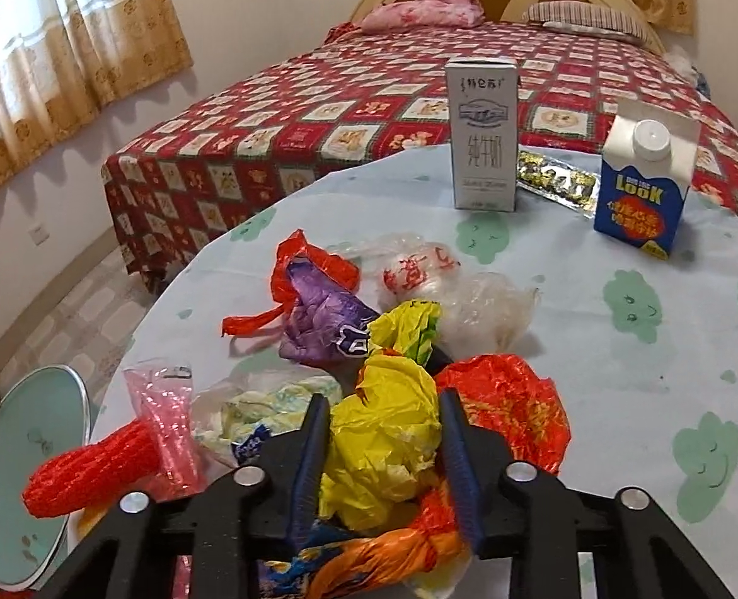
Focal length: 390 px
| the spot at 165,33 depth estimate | 1.563 m. |
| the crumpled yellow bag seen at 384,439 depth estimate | 0.107 m. |
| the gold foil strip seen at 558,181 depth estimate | 0.317 m. |
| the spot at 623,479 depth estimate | 0.146 m. |
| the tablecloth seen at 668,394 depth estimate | 0.169 m. |
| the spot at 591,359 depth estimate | 0.200 m. |
